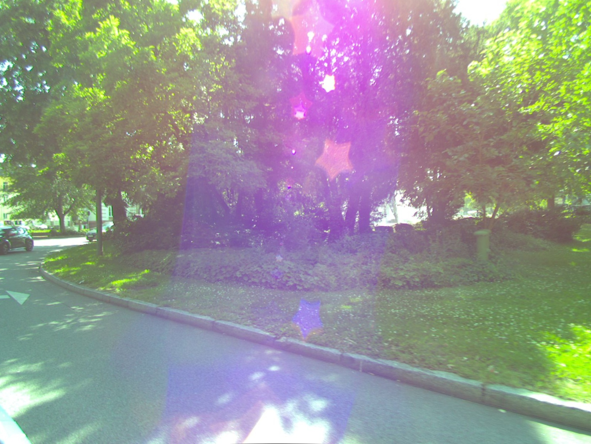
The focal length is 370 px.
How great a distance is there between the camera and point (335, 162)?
40.0ft

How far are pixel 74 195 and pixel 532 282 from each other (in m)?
44.7

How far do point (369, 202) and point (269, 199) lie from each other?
920 cm

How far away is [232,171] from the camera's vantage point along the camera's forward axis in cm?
847

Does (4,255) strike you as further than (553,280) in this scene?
Yes

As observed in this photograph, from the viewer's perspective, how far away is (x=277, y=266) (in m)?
7.44

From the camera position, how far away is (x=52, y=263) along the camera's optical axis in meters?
12.6

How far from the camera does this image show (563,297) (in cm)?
563

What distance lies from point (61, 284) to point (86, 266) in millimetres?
2041

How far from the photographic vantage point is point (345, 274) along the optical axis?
7.16 meters

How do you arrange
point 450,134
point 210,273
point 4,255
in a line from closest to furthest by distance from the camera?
1. point 210,273
2. point 450,134
3. point 4,255

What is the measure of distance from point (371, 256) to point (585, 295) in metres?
3.67

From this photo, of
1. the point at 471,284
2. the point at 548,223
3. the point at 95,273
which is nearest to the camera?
the point at 471,284

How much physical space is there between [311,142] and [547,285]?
719cm

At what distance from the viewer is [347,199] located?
1187 cm

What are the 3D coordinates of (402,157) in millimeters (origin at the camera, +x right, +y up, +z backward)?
(3076, 1820, -10833)

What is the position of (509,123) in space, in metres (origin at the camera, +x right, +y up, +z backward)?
(5.09, 2.28, -9.03)

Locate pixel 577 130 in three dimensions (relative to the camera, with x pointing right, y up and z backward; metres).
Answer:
(5.68, 1.80, -7.68)

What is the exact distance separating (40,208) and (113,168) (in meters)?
38.8

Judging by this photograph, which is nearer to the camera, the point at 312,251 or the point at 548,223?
the point at 312,251

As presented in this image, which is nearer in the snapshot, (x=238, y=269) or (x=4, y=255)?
(x=238, y=269)

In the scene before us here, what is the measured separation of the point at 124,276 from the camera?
890cm

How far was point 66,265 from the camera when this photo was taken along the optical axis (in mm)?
11895
